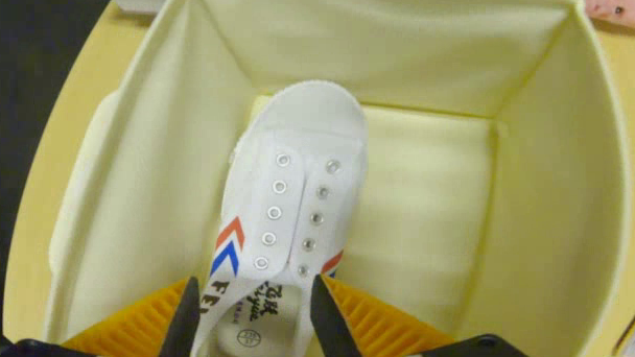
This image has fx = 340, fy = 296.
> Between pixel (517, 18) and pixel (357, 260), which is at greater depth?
pixel (357, 260)
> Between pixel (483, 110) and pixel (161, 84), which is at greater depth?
pixel (483, 110)
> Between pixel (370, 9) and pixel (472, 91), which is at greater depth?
pixel (472, 91)
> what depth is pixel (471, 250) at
24 centimeters
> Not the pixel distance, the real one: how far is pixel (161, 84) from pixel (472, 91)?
20 centimeters
